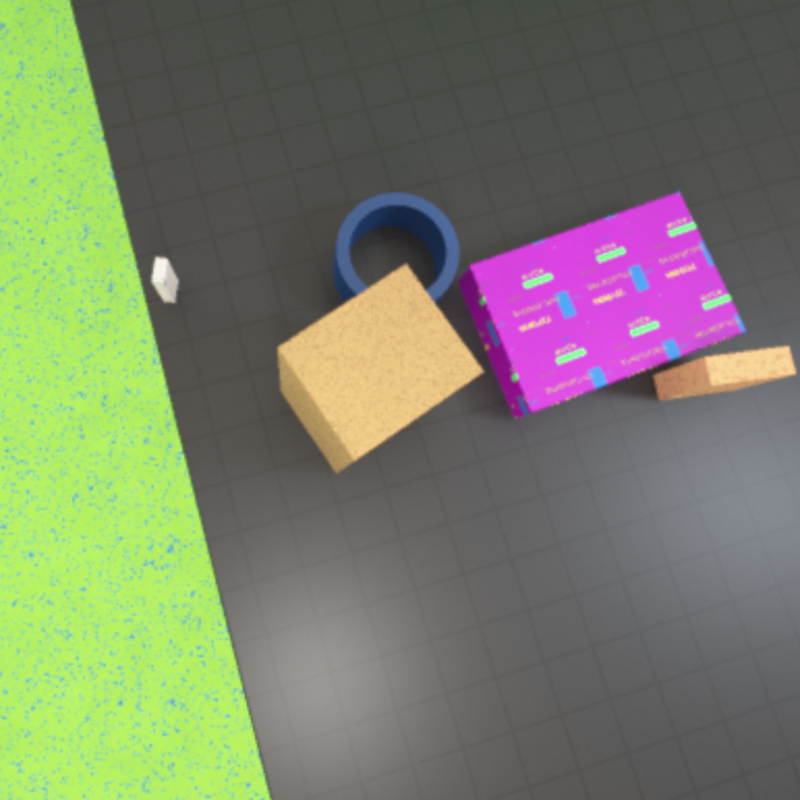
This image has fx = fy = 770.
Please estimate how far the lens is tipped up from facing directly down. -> Roughly 11 deg.
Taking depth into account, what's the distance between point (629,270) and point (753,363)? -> Roughly 112 millimeters.
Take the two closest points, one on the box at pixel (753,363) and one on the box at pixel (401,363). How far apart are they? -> Roughly 189 millimeters.
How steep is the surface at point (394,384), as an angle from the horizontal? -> Roughly 0 deg.
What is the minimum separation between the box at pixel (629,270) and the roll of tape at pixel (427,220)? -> Roughly 9 millimeters.
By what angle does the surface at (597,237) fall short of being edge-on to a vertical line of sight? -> Roughly 90 deg.
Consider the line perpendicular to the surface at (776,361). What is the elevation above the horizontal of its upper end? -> Roughly 90 deg.
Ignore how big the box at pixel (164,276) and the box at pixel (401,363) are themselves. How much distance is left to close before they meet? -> Roughly 114 millimeters.
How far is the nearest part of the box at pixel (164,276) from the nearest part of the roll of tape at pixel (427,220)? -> Roughly 128 millimeters.
